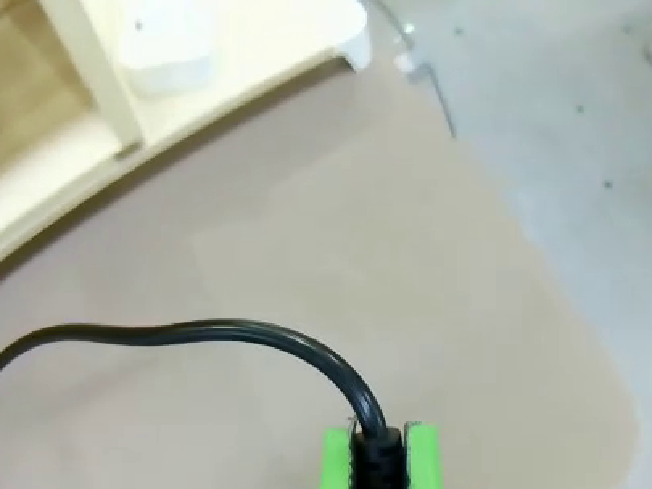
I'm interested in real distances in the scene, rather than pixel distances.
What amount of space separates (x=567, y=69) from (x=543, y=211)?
1.591ft

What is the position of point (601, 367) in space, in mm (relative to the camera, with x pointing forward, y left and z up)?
(428, -222, -96)

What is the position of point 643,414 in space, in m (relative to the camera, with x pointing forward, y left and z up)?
(1.290, -0.807, -0.420)

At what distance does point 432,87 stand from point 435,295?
122.1cm

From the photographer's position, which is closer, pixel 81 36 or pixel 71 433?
pixel 81 36

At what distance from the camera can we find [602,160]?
150.6 cm

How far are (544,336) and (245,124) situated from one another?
0.977 feet

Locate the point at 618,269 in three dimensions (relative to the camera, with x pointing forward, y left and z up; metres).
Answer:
(1.409, -0.770, -0.053)

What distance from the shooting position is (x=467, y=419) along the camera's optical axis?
41.4 cm

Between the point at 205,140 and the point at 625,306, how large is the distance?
4.208 ft

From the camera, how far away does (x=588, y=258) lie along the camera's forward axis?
55.75 inches

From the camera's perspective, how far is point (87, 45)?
11.46 inches

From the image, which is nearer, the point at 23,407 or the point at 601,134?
the point at 23,407

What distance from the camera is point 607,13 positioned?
1679 mm

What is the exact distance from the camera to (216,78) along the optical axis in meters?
0.433

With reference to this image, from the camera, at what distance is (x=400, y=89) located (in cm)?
49.5

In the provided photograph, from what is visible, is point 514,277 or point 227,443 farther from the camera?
point 514,277

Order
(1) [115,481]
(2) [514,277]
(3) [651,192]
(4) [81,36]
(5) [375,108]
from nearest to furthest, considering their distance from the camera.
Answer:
(4) [81,36] → (1) [115,481] → (2) [514,277] → (5) [375,108] → (3) [651,192]

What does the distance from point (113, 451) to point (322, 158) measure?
11.05 inches

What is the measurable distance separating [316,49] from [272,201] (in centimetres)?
12.5

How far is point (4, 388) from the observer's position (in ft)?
1.334

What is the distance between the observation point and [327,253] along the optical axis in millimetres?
448

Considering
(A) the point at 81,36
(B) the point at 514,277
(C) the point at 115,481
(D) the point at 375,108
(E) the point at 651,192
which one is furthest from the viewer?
(E) the point at 651,192
